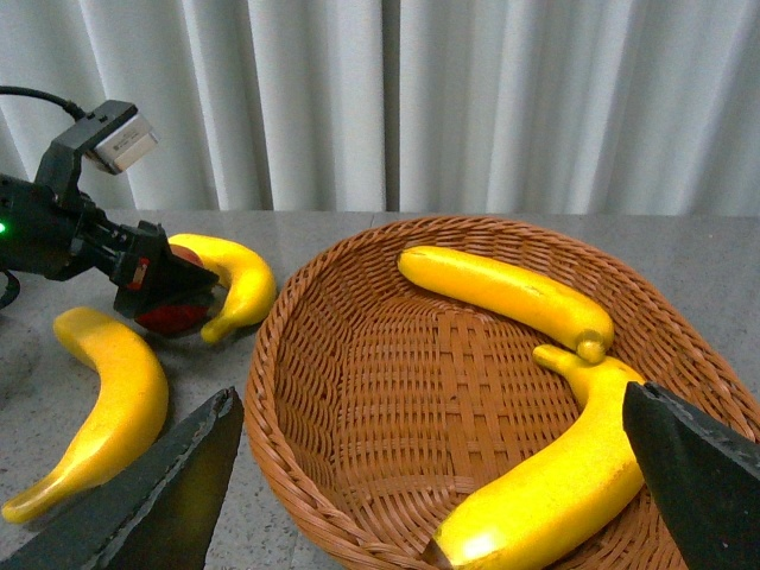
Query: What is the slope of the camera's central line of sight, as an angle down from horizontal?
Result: 30 degrees
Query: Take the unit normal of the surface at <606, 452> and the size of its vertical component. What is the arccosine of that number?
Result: 3 degrees
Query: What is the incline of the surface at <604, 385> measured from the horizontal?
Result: 29 degrees
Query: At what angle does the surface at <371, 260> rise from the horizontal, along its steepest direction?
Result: 71 degrees
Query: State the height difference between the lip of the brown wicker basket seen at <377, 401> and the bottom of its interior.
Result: 2.2 inches
